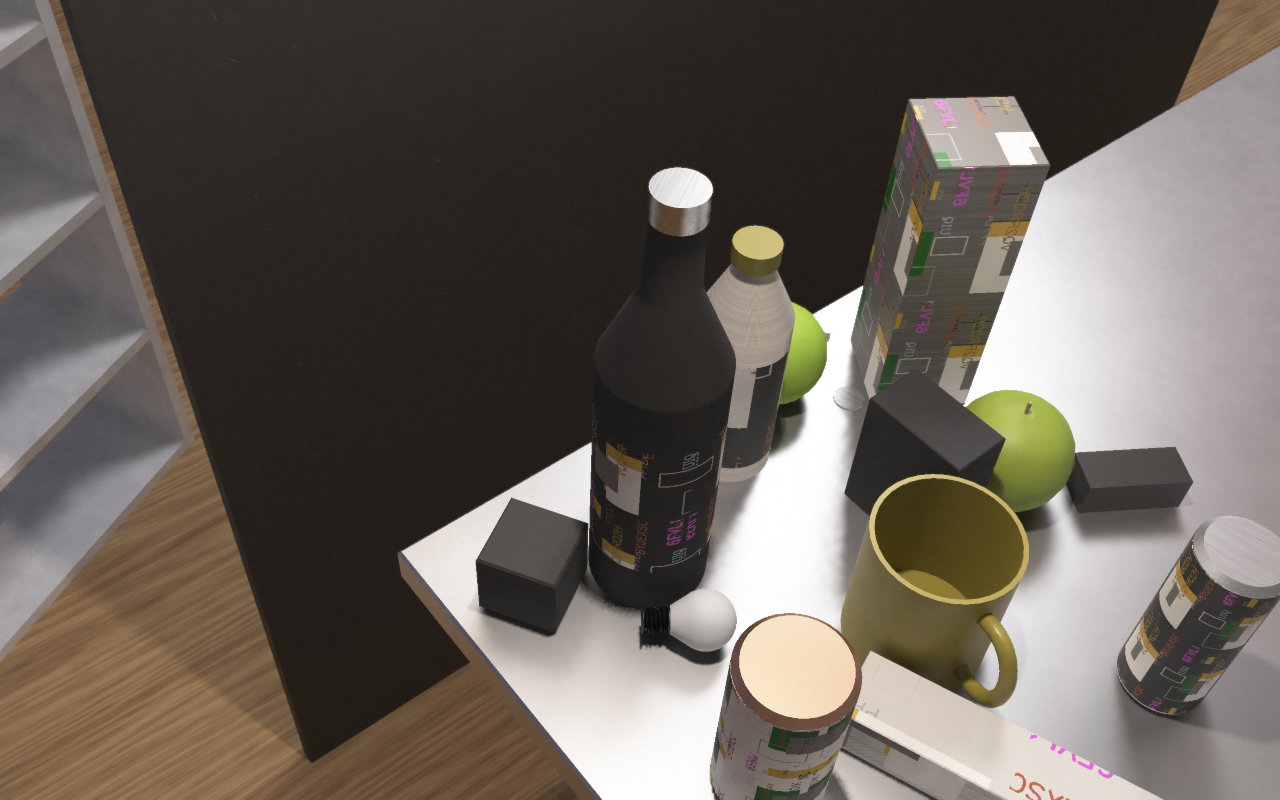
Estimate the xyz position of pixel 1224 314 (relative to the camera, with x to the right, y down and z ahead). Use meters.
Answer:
(0.461, -0.067, 0.995)

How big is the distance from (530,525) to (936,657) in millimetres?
250

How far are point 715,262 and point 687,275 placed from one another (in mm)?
874

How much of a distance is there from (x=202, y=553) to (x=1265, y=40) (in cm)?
251.3

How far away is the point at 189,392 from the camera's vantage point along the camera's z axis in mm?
1088

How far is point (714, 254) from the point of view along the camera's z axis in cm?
146.6

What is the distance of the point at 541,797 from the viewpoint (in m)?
1.57

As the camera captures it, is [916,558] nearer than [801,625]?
No

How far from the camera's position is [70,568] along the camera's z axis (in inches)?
68.64

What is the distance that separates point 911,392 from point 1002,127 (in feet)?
0.57

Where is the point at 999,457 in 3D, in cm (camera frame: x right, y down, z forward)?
(22.9, 3.7, 80.3)

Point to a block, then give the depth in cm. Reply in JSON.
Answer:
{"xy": [532, 564], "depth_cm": 74.4}

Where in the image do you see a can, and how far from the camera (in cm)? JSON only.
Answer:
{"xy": [784, 710], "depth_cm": 61.0}

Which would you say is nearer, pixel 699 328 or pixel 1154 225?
pixel 699 328

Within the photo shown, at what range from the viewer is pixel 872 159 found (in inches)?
61.61

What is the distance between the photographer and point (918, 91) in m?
1.54

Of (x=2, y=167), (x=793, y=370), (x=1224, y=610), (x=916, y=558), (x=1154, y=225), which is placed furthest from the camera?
(x=2, y=167)

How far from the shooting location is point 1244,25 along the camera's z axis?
9.476 ft

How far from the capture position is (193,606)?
5.685 ft
